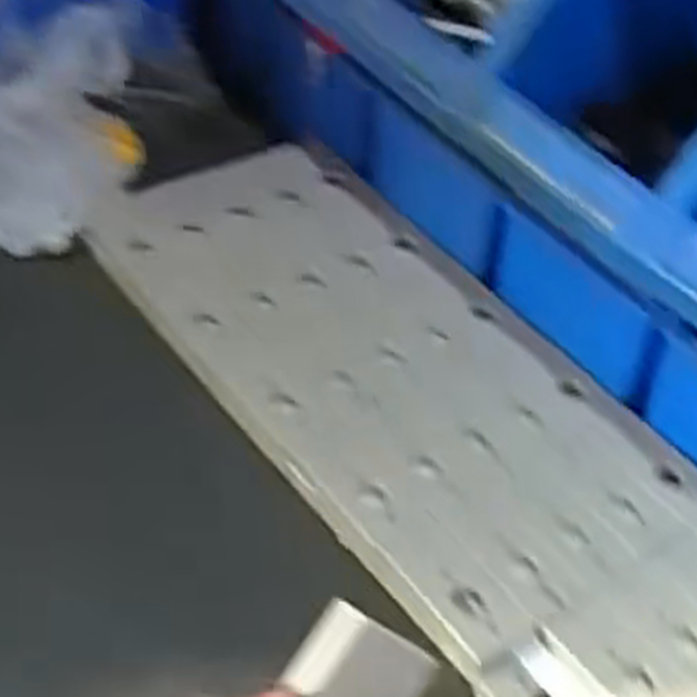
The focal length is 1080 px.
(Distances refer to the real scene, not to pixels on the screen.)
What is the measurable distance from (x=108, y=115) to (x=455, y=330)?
0.293 metres

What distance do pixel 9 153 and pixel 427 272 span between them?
0.301 metres

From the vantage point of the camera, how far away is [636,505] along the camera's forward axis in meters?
0.656

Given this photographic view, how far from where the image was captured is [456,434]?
2.284 ft

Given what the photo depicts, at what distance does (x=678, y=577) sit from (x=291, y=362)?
0.286 metres

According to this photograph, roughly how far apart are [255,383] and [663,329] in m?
0.265

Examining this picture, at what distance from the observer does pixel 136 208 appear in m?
0.851

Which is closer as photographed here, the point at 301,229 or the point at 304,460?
the point at 304,460

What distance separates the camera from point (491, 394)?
727 millimetres

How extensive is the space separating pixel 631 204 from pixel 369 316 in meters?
0.248

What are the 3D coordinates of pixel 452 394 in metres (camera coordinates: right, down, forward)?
(0.071, 0.032, 0.723)

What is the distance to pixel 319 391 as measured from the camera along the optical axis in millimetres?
712

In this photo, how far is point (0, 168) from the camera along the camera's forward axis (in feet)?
2.592

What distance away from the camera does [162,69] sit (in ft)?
3.041

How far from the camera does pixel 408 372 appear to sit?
74.2cm

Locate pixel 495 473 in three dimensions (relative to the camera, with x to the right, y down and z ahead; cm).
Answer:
(9.5, 8.0, 68.0)

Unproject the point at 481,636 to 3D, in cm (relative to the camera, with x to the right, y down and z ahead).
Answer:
(7.4, 16.0, 58.0)

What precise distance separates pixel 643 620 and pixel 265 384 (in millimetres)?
287

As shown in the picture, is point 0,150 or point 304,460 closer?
point 304,460

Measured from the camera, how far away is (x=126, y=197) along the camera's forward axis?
84.8cm
